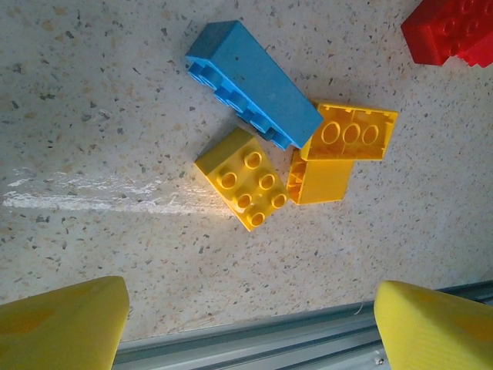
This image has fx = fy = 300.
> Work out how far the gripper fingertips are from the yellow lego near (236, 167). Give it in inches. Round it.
about 3 inches
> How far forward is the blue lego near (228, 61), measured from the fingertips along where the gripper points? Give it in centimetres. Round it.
about 6 centimetres
